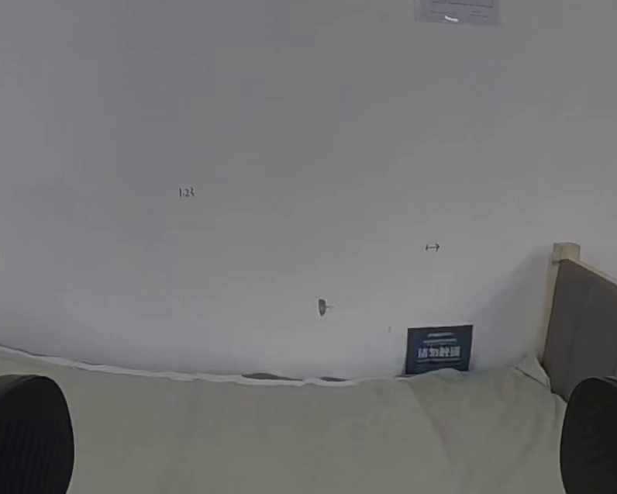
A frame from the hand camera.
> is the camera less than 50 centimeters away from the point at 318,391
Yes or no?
no
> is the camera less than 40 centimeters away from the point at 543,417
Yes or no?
no
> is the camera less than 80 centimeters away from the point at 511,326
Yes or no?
no
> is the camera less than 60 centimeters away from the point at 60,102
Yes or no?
no
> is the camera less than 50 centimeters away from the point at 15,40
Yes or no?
no
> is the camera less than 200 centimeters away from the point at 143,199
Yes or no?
yes
